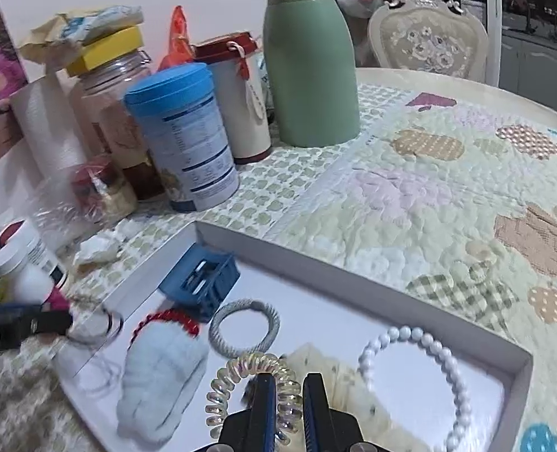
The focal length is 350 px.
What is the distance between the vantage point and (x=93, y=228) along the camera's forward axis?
420mm

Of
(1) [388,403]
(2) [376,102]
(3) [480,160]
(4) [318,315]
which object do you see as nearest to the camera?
(1) [388,403]

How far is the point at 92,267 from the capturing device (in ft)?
1.294

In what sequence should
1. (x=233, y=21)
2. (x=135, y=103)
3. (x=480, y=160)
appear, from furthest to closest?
(x=233, y=21), (x=480, y=160), (x=135, y=103)

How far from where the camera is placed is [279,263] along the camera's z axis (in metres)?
0.316

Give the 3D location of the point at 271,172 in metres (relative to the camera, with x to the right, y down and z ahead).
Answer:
(-0.010, -0.074, 0.476)

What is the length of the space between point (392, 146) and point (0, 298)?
58.4 centimetres

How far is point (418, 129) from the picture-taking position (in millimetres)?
527

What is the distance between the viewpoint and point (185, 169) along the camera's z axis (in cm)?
40.2

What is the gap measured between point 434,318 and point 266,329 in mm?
134

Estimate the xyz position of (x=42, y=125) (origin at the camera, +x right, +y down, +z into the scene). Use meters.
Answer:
(-0.329, -0.161, 0.397)

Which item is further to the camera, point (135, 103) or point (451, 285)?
point (135, 103)

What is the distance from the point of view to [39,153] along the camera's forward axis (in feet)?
1.376

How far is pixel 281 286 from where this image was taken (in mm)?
310

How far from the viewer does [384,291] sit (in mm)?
254

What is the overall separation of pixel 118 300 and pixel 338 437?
0.939 feet

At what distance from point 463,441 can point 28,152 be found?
2.109 feet

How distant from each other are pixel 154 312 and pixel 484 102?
0.731 m

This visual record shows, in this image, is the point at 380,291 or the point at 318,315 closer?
the point at 380,291

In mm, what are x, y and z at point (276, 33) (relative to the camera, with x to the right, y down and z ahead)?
(-3, -272, 433)

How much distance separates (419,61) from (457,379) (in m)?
1.386

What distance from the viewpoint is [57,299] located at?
0.317m

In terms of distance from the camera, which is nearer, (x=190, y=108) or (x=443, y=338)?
(x=443, y=338)
